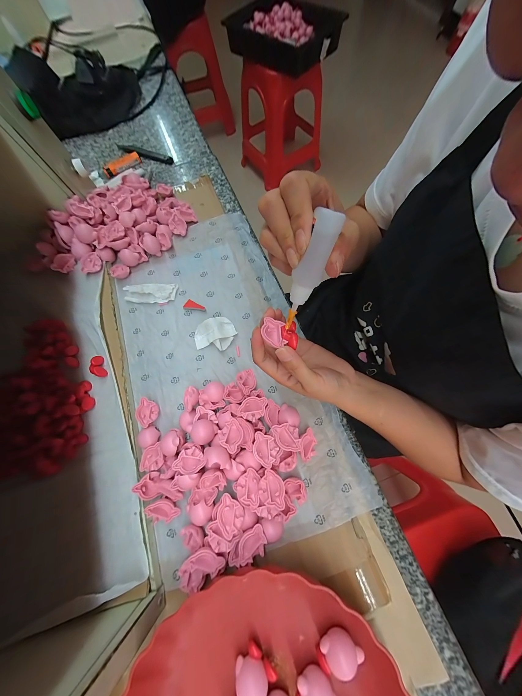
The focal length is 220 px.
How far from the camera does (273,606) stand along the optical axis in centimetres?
23.1

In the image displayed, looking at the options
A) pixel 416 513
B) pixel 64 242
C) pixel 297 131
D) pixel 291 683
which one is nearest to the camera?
pixel 291 683

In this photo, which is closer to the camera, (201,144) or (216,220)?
(216,220)

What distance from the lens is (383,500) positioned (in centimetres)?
25.4

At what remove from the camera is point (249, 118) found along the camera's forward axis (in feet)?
5.072

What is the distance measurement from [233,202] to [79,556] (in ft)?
1.838

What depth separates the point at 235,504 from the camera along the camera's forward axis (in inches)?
9.29

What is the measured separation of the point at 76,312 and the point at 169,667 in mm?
430

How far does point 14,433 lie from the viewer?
27.0 cm

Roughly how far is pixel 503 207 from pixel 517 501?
266mm

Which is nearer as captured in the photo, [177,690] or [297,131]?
[177,690]

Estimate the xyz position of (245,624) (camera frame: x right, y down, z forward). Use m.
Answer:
(-0.016, 0.287, 0.229)

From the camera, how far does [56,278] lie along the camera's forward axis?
1.170 ft

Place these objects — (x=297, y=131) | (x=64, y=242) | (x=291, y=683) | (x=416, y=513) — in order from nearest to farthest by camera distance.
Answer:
(x=291, y=683) < (x=64, y=242) < (x=416, y=513) < (x=297, y=131)

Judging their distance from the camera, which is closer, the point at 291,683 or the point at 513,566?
the point at 291,683

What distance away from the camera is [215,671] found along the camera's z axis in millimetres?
223

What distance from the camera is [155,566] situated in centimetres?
24.3

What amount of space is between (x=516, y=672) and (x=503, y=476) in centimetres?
46.3

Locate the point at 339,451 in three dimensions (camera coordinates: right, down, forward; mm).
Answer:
(96, 127, 269)

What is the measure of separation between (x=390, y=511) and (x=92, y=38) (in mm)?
1438

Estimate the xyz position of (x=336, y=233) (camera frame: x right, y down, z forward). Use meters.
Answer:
(0.046, -0.071, 0.136)

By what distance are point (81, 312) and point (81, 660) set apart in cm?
35.9

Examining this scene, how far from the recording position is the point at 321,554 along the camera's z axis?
0.787 feet
